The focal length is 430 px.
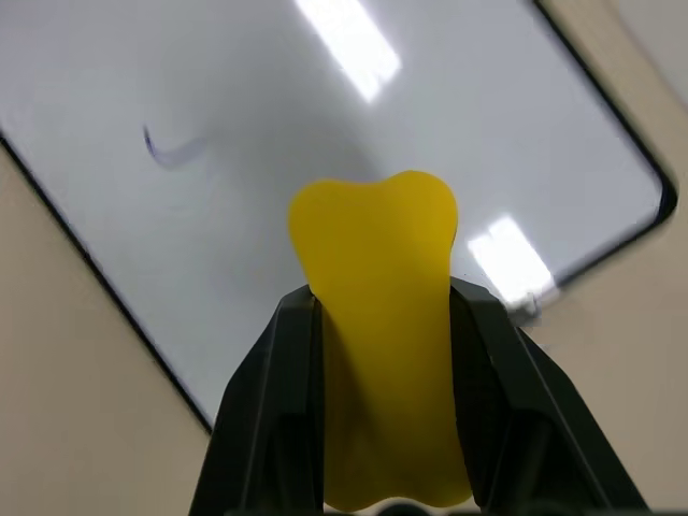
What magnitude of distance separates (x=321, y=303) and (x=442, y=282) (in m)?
0.024

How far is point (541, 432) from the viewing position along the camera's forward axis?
61 millimetres

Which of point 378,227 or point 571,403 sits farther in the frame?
point 378,227

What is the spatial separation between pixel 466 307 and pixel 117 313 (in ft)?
0.495

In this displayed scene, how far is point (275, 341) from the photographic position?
7.0 cm

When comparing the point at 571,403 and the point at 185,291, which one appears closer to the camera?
the point at 571,403

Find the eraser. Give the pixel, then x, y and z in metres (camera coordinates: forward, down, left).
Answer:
(376,356), at (0.082, 0.019, -0.007)

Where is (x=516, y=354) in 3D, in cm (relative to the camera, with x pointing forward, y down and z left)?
(6.7, 1.5, -2.8)

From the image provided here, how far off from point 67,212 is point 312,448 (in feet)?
0.514

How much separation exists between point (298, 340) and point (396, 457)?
32 millimetres

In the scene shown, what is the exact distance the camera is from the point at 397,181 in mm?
92

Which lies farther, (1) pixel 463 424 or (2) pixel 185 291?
(2) pixel 185 291

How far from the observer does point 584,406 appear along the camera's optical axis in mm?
63

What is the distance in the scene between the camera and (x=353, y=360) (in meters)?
0.082

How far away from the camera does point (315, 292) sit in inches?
3.35

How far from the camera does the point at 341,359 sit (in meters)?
0.082

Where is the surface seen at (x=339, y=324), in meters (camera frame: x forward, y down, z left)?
(0.084, 0.013, 0.000)

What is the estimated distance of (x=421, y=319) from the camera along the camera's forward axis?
83 mm
